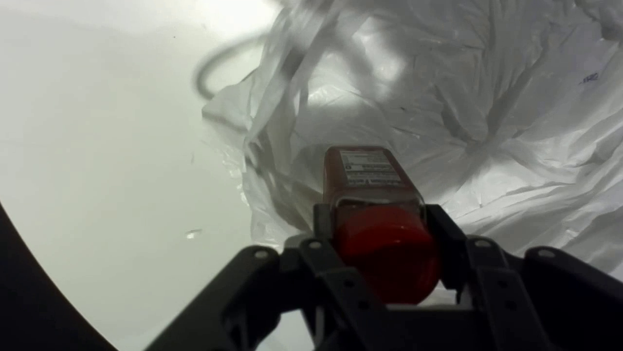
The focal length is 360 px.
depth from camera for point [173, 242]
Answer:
32.2 centimeters
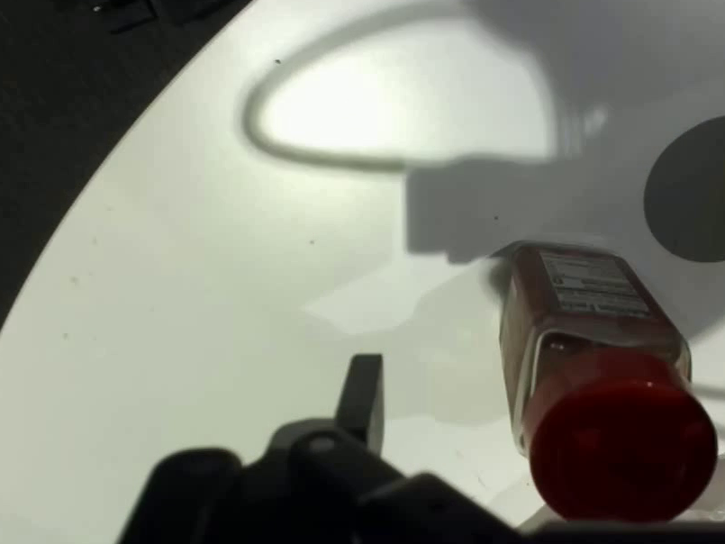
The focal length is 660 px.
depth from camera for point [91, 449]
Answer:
30.4 centimeters
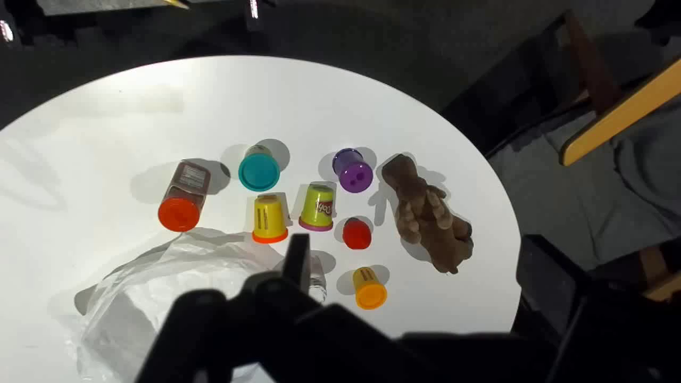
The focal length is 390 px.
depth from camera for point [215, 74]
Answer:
47.4 centimeters
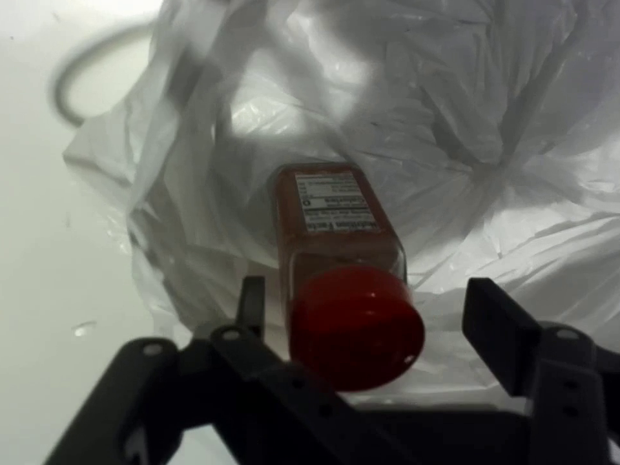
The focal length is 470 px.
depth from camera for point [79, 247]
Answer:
24.7 centimeters
